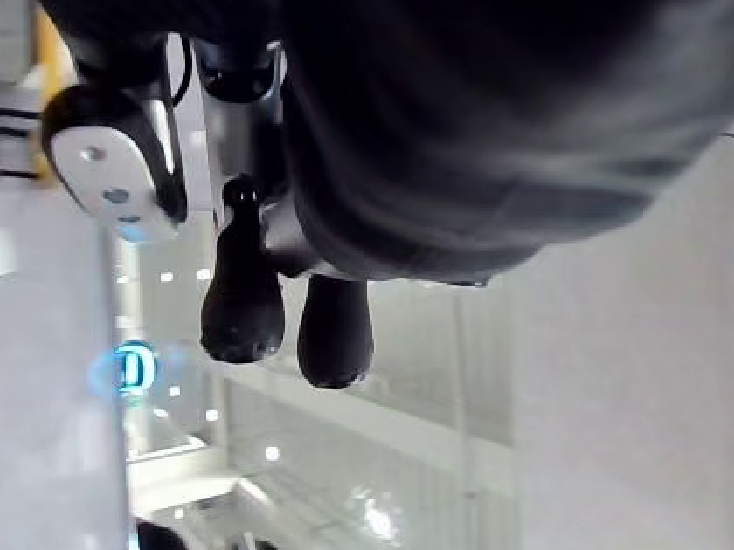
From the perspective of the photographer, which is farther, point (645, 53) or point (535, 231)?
point (535, 231)

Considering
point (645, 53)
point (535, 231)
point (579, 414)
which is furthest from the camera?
point (579, 414)

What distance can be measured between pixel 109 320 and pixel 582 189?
0.52 meters

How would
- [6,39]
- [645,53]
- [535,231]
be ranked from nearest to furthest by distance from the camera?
1. [645,53]
2. [535,231]
3. [6,39]

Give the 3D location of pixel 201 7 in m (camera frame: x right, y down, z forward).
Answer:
(-0.024, -0.039, 0.075)

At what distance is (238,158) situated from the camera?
144mm

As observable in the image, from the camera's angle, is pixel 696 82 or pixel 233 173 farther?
pixel 233 173

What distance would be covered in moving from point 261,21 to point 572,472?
50.30 inches

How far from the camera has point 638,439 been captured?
121.8 centimetres

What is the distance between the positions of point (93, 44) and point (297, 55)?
62mm

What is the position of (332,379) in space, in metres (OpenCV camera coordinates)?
(-0.009, 0.028, 0.140)

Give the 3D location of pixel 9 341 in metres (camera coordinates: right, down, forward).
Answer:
(-0.323, 0.060, 0.452)

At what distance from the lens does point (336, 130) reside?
0.07 m

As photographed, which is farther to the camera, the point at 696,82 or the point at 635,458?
the point at 635,458

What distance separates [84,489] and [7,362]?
0.468ft

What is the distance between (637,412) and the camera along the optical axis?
1217mm

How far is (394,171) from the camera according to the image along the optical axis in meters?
0.07

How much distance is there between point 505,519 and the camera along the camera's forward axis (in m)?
1.34

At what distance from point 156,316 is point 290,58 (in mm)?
510

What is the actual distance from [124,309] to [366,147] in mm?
511

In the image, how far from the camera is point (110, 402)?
50.2cm

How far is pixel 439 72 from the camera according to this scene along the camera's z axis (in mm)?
54

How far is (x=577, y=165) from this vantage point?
0.06 m
